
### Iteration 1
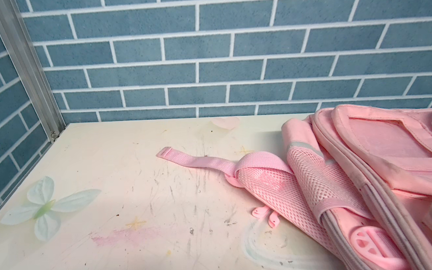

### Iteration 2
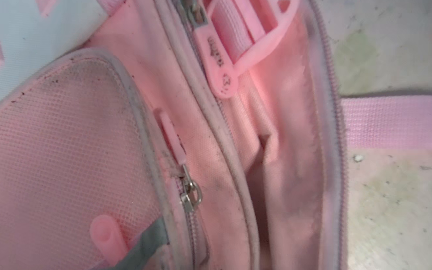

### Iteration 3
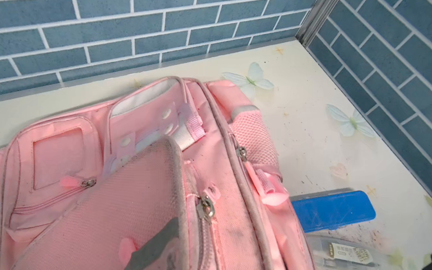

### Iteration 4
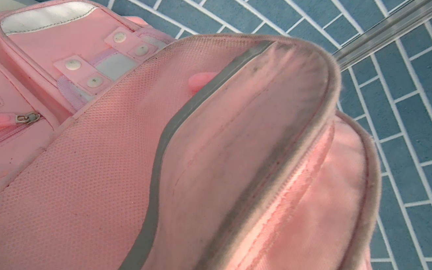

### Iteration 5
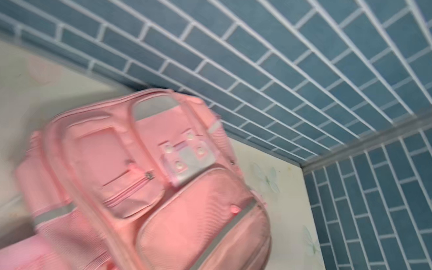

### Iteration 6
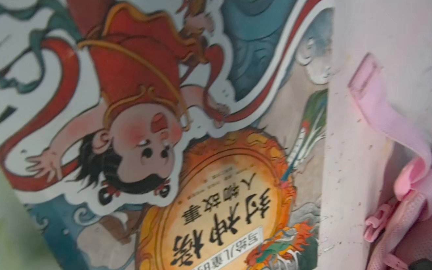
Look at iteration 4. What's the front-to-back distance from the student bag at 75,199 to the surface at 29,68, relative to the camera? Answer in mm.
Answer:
approximately 80 millimeters
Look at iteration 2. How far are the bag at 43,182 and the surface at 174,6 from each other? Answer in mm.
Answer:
approximately 97 millimeters
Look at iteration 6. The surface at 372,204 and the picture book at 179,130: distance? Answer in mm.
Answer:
approximately 240 millimeters
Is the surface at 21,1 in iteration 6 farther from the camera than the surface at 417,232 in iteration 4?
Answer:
no
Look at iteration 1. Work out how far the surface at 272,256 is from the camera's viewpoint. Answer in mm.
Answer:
approximately 214 millimeters
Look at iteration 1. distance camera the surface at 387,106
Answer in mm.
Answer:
approximately 531 millimeters
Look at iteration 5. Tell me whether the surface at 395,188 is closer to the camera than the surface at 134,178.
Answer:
no
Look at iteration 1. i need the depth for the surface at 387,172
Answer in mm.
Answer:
approximately 245 millimeters
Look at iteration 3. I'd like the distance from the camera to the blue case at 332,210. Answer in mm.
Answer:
approximately 397 millimeters
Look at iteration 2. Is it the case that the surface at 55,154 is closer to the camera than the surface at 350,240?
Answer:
yes
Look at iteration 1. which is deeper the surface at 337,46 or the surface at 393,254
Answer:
the surface at 337,46
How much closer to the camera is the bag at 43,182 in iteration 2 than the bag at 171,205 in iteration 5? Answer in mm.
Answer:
253 millimeters
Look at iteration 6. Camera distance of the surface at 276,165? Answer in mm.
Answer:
approximately 150 millimeters
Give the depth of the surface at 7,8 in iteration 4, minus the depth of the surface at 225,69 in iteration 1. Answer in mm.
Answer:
-186 millimeters
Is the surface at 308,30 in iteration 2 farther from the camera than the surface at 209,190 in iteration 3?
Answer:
no
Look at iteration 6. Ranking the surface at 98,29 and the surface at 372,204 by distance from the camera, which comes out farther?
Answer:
the surface at 372,204
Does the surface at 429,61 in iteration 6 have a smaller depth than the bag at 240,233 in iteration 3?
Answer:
no
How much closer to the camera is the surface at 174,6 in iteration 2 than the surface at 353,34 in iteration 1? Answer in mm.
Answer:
354 millimeters
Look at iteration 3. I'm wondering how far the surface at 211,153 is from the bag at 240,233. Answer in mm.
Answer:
approximately 72 millimeters
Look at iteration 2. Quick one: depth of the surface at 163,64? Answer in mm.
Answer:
approximately 99 millimeters
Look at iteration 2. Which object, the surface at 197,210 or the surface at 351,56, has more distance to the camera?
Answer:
the surface at 351,56
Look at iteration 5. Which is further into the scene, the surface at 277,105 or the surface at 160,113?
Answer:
the surface at 277,105
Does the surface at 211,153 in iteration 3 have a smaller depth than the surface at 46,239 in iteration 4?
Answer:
no
